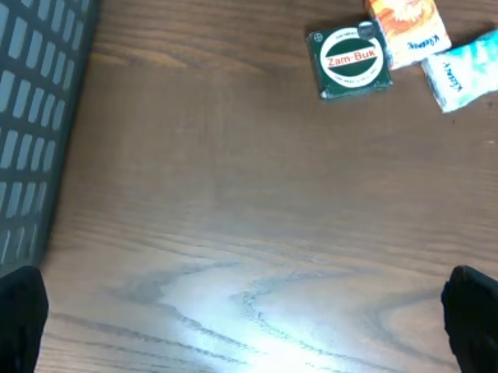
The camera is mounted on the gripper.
Operator: Horizontally in the camera view, the space between the teal packet located at 476,68 and the orange packet located at 400,3 lies on which side of the orange packet located at 400,3, left or right?
Robot: Right
Operator: To tow the teal packet located at 476,68 toward the nearer side edge of the picture, do you pull it left?
Robot: No
Operator: If a gradient fades the image to black at its top edge, which of the teal packet located at 476,68 or the orange packet located at 400,3 would be dimmed more?
Robot: The orange packet
